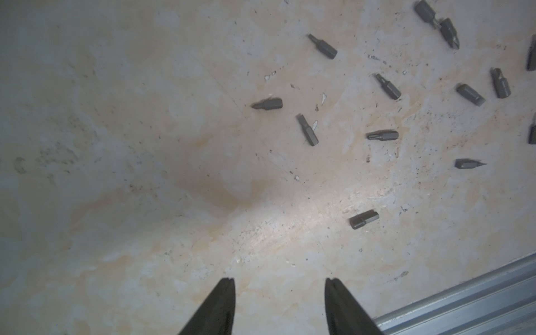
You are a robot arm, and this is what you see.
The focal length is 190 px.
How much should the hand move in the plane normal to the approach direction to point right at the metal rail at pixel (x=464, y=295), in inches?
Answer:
7.7 in to the right, 4.0 in down.
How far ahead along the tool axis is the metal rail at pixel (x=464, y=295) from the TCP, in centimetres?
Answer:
5.5 cm.
